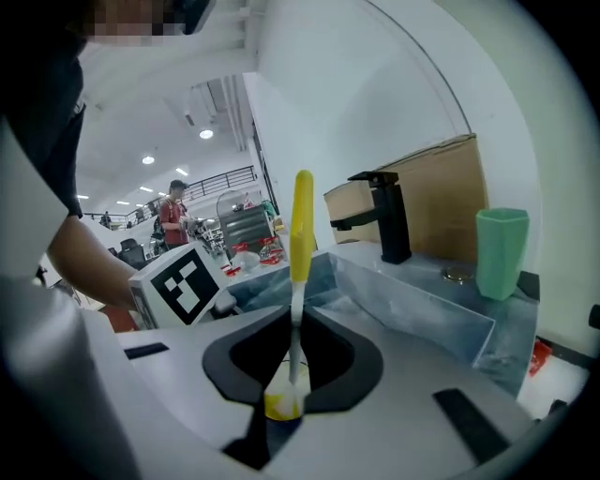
camera-nearest of the brush stem and the point at <270, 261>: The brush stem.
